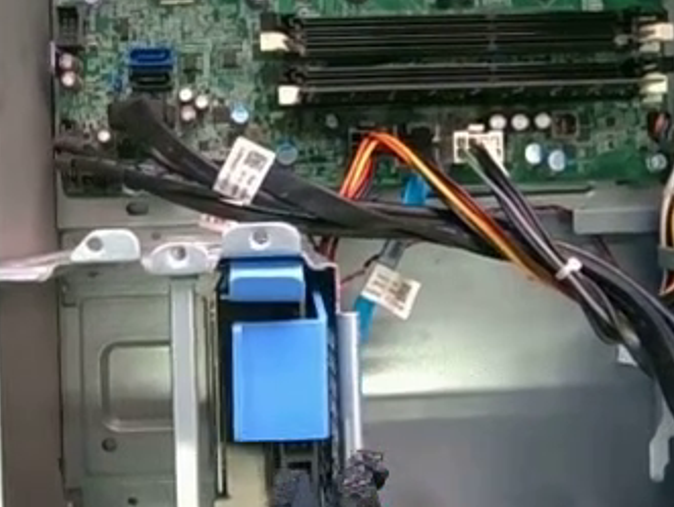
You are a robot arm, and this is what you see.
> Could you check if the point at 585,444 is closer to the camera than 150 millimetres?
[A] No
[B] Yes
A
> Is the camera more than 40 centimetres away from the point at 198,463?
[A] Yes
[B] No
B
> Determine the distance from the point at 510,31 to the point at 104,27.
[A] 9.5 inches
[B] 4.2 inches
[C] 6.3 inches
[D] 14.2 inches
C
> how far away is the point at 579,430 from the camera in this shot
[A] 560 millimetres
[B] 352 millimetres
B
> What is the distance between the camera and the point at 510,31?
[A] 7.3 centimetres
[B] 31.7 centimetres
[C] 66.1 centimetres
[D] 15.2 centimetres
B
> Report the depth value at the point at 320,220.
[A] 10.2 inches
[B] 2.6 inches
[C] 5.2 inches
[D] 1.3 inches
A
